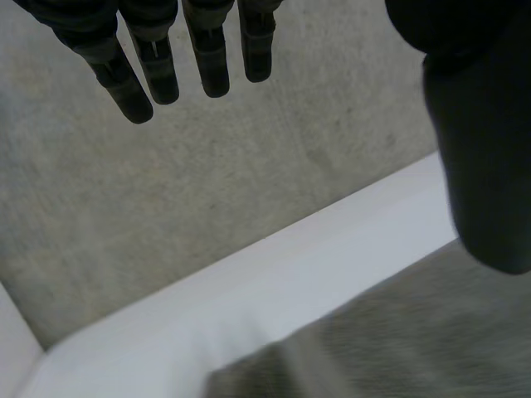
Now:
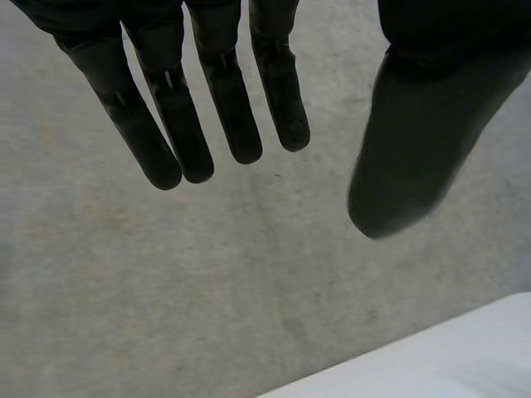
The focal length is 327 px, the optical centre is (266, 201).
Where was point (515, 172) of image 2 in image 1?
out of view
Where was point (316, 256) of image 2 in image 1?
[332, 83]
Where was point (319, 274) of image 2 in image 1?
[336, 101]
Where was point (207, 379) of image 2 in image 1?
[242, 213]
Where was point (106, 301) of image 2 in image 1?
[125, 145]
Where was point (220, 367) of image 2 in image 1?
[252, 201]
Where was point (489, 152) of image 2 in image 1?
out of view
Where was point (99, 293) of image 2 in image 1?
[115, 138]
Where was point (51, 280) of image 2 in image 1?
[60, 128]
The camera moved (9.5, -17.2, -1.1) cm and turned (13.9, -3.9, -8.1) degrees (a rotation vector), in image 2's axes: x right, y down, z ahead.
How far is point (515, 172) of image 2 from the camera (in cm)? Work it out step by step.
In image 1: out of view, so can't triangulate
Depth by eye ~ 87.7 cm
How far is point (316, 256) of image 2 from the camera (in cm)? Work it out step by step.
In image 1: (332, 83)
Lens distortion: small
Without the rotation = (332, 83) rotated by (-13.9, 3.9, 8.1) degrees = (362, 177)
Disparity in y = 177 - 256 = -79 px
Pixels from centre = 177 - 201 = -24 px
Depth = (focal length * move down - pixels from centre * move ahead) / disparity = (327 * (-17.2) - (-24) * (-1.1)) / (-79) = (-5624.4 - 26.4) / (-79) = -5650.8 / (-79) = 71.5 cm
